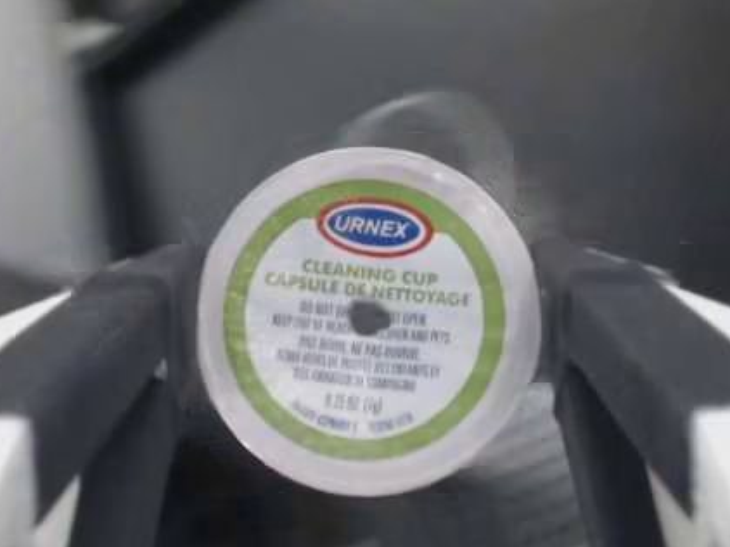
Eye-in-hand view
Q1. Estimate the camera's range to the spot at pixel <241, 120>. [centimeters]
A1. 68.1 cm

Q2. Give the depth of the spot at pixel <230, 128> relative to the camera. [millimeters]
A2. 686 mm

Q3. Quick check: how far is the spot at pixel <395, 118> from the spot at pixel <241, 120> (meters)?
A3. 0.179 m

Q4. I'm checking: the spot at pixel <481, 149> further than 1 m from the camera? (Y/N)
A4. N

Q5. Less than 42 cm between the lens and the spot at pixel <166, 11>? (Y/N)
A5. N

